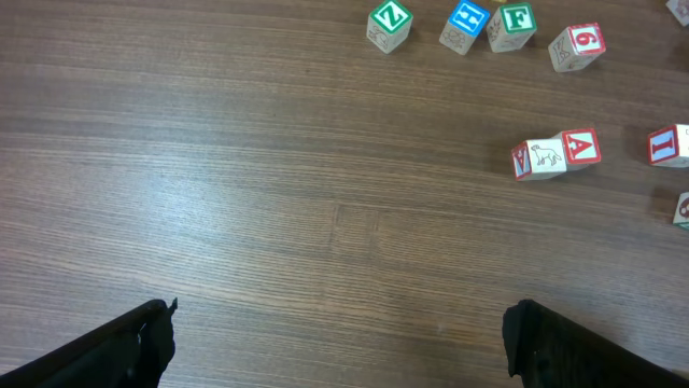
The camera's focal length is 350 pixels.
* **the pale wooden cube seen at [539, 163] left or right of hand:** Right
* **the red-faced cube seen at [669, 140] horizontal side vs hand:** Right
* **the red-faced cube seen at [669, 140] distance along gripper axis:** 22 cm
